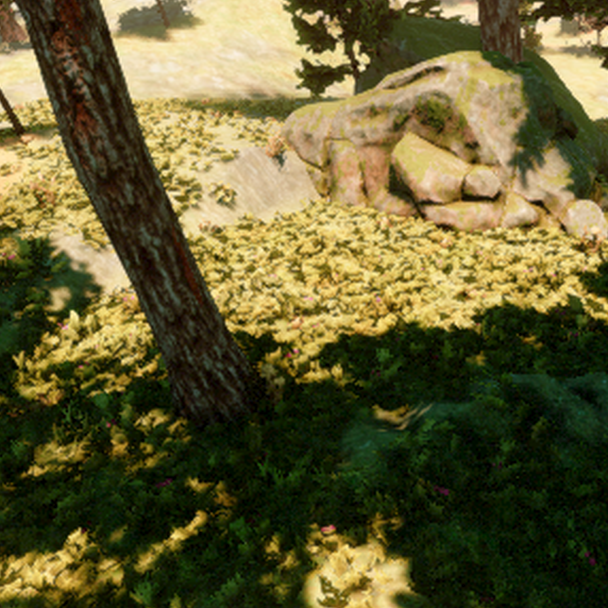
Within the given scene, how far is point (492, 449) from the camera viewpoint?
23.8 feet

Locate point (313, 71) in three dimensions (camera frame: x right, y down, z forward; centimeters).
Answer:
(51, -918, 2699)

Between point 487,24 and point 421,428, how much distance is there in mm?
22740

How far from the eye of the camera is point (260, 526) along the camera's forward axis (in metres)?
6.32

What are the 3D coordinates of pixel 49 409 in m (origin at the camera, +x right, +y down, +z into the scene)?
(-3.38, 1.42, 9.63)

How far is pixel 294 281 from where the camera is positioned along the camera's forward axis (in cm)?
1273

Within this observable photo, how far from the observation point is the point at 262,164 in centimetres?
1849

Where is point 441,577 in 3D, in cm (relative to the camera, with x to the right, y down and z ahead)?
(124, 242, 591)

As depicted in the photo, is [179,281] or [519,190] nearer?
[179,281]

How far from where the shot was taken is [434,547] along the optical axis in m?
6.18

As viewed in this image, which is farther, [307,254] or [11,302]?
[307,254]

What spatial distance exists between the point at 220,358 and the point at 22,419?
10.0ft

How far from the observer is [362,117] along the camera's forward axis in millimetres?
18443

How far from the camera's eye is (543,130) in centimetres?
1664

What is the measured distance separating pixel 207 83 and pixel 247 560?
125 feet

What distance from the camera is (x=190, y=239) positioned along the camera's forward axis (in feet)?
50.1

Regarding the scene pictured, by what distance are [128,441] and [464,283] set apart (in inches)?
271

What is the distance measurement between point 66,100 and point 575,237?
1199 cm

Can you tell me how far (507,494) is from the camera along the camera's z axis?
6.71 meters

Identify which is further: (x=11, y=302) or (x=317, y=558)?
(x=11, y=302)

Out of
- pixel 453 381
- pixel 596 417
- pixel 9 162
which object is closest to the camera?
pixel 596 417

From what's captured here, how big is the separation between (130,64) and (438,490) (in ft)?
130

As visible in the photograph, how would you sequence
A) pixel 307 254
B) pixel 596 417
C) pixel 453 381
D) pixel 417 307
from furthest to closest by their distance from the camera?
1. pixel 307 254
2. pixel 417 307
3. pixel 453 381
4. pixel 596 417
